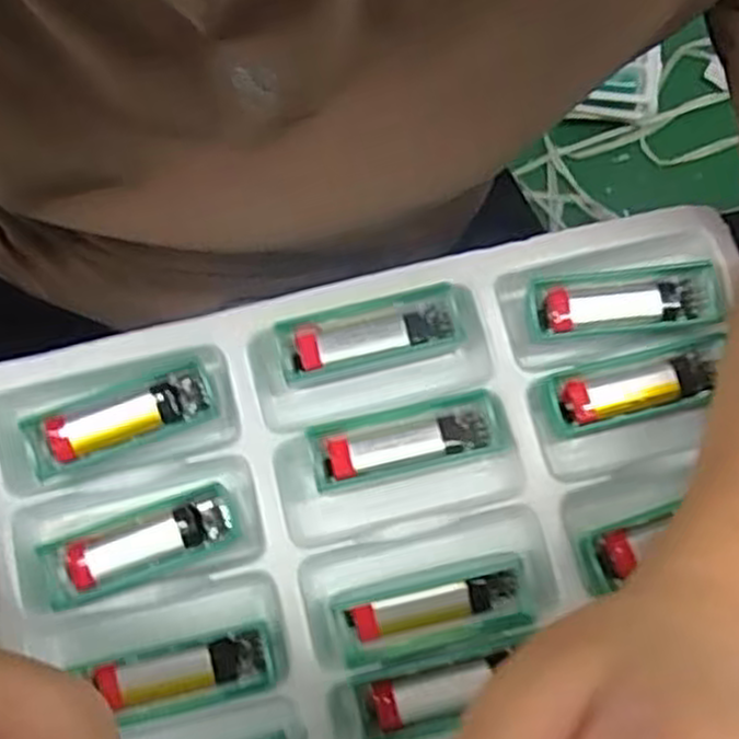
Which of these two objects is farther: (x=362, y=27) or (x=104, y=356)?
(x=104, y=356)

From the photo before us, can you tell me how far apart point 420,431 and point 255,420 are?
7.1 centimetres

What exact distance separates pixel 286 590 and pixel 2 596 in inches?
4.49

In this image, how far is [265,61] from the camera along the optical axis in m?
0.301

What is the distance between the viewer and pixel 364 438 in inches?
13.83

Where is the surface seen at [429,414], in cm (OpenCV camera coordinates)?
(2.6, 1.9, 35.4)

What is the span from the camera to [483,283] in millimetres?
361

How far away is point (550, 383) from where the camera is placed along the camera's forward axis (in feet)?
1.156

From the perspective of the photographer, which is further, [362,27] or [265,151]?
[265,151]

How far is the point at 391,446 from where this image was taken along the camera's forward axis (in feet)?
1.147

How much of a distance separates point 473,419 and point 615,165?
3.339ft

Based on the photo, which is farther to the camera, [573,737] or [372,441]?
[372,441]

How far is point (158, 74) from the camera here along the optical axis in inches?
11.85

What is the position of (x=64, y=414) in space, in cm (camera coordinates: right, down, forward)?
(-13.0, 1.9, 35.4)

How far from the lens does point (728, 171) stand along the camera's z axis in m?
1.195

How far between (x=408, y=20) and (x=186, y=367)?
6.56 inches

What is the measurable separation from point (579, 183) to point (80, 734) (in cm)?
121.1

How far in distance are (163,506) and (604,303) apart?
0.208 meters

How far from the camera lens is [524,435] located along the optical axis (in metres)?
0.349

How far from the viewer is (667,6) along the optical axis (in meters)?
0.263

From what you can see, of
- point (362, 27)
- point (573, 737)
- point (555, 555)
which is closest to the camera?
point (573, 737)

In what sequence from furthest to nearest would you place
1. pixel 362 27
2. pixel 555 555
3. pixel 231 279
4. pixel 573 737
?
pixel 231 279, pixel 555 555, pixel 362 27, pixel 573 737

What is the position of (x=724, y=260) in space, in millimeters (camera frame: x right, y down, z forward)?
(158, -49, 371)
